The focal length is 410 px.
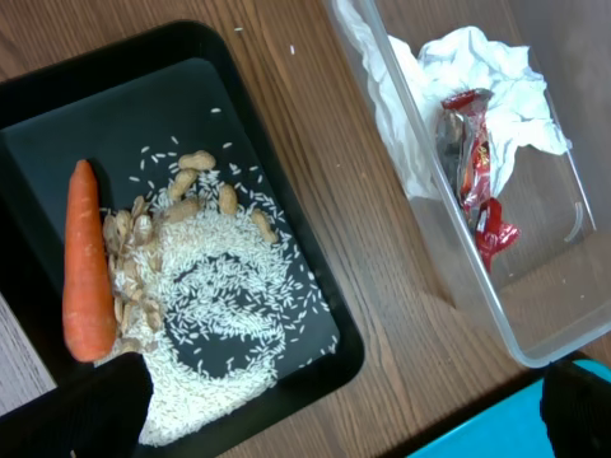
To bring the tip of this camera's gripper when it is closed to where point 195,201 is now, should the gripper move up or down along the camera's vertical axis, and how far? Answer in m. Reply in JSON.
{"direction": "up", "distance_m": 0.054}

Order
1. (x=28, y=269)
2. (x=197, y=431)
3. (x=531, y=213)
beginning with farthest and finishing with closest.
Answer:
1. (x=531, y=213)
2. (x=197, y=431)
3. (x=28, y=269)

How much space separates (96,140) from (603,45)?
0.38m

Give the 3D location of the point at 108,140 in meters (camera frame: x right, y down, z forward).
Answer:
(-0.137, -0.062, 0.304)

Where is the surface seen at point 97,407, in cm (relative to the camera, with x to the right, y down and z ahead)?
(-3.8, 3.3, 8.0)

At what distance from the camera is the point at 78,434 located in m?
0.07

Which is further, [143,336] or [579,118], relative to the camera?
[579,118]

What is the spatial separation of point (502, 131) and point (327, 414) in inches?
10.47

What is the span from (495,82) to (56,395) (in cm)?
34.1

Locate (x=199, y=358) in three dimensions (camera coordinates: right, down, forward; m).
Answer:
(-0.079, 0.097, 0.320)

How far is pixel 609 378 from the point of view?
14.29 inches

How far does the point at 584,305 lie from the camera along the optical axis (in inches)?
14.52

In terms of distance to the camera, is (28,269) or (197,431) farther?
(197,431)

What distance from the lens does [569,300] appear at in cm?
36.5

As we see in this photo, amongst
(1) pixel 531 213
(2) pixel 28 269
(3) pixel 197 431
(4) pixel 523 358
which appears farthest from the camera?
(1) pixel 531 213

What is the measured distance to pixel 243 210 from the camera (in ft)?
1.05

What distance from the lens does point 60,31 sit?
29.6cm

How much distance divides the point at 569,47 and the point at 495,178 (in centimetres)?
13.2

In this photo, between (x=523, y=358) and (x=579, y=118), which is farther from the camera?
(x=579, y=118)

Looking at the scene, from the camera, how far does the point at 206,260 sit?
12.44 inches

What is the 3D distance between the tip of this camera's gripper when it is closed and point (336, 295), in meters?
0.23

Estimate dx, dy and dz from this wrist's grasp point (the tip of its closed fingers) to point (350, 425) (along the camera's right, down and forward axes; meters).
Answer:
(0.029, 0.130, 0.247)

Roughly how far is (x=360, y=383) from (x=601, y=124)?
0.972 feet

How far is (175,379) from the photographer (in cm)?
31.7

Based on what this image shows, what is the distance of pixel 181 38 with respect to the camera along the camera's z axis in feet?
0.94

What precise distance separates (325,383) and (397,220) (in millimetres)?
141

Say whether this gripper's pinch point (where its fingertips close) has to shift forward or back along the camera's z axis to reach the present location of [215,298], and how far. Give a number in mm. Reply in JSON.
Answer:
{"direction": "forward", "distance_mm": 224}
